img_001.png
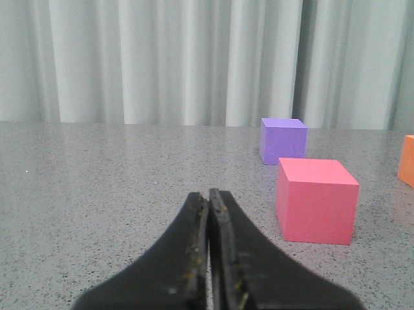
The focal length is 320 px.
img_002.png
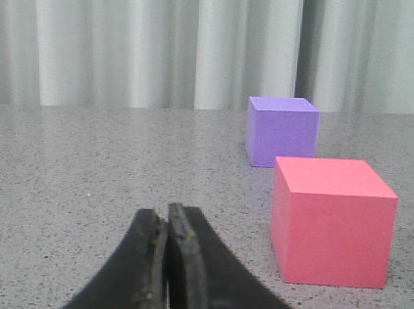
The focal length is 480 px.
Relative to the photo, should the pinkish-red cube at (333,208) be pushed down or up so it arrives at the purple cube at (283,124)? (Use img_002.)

up

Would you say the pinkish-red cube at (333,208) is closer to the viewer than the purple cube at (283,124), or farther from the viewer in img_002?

closer

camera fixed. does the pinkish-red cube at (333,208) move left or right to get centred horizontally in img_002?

left

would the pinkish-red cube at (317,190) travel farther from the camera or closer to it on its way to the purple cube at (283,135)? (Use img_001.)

farther

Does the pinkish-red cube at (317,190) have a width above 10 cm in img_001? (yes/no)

no

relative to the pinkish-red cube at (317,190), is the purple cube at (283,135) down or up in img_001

up

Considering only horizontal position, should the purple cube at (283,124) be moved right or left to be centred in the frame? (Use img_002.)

left

